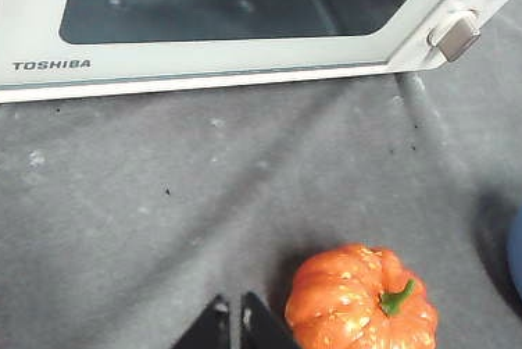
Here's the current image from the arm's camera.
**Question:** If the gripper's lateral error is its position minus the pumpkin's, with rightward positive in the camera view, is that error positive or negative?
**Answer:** negative

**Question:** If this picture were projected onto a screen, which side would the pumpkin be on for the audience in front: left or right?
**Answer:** right

